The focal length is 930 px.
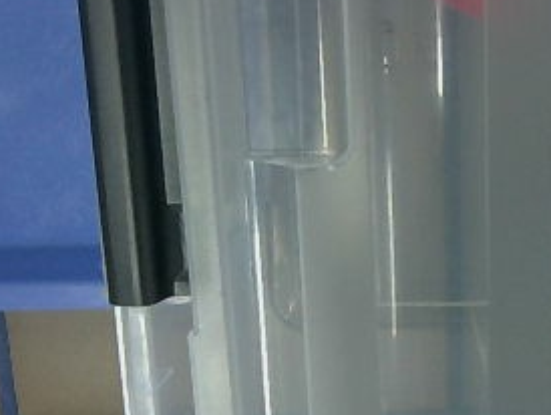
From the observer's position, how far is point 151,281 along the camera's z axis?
11.99 inches

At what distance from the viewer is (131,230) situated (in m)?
0.300

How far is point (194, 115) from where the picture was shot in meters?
0.290

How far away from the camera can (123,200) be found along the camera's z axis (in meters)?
0.298

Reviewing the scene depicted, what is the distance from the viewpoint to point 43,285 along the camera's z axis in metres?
0.479
